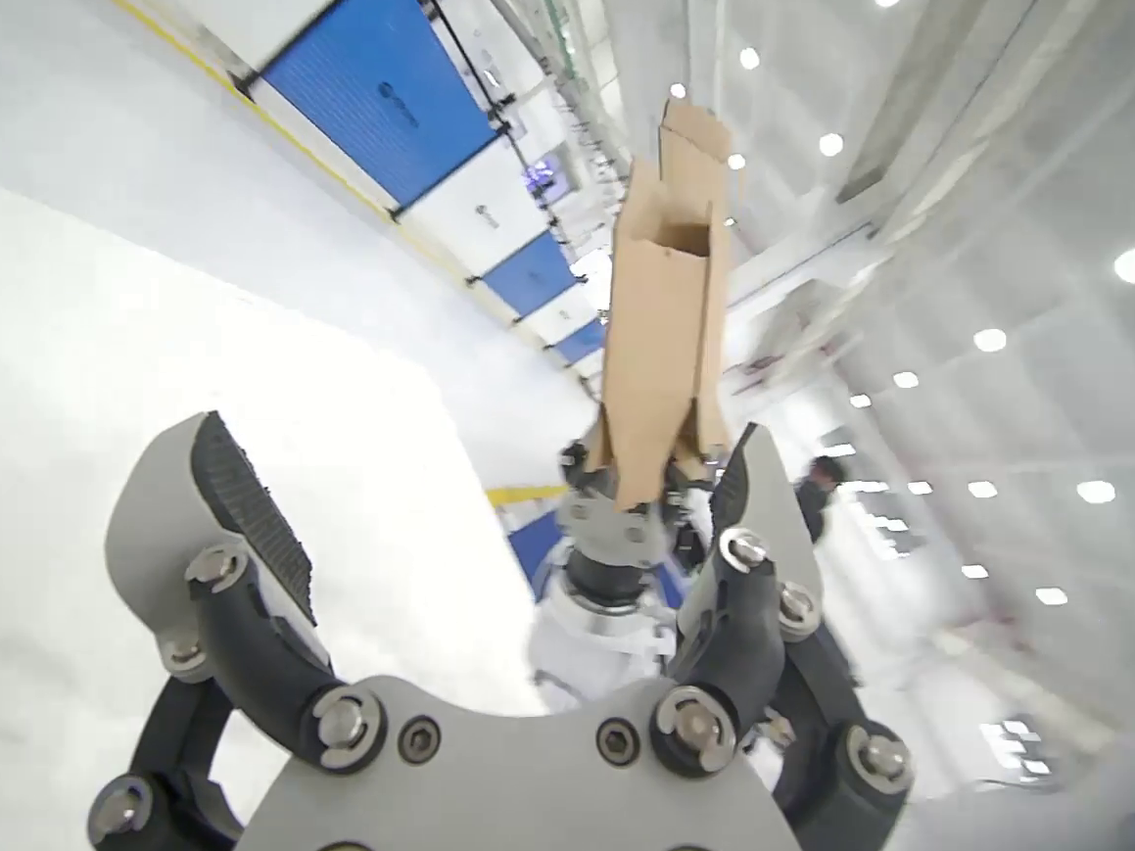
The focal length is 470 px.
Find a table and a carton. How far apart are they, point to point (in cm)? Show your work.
Table: at (102, 375), depth: about 30.1 cm
Carton: at (657, 346), depth: about 23.9 cm
Difference across the image: about 35.1 cm
Depth difference = 30.1 - 23.9 = 6.2 cm
Straight-line distance = sqrt(difference across the image^2 + depth difference^2) = sqrt(35.1^2 + 6.2^2) = 35.6 cm
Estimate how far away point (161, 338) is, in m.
0.360
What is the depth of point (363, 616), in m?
0.398
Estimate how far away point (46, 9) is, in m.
1.364
